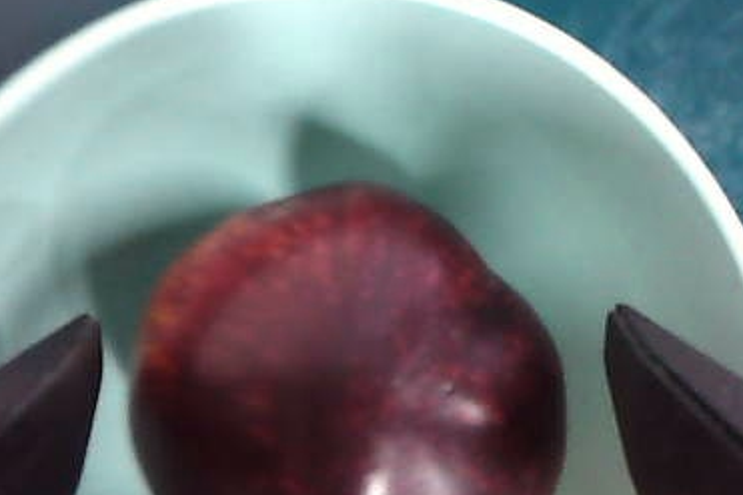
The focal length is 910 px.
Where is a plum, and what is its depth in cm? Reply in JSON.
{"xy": [347, 393], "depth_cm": 10.4}
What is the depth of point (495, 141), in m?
0.152
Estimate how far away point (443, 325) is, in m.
0.110
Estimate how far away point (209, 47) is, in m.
0.137
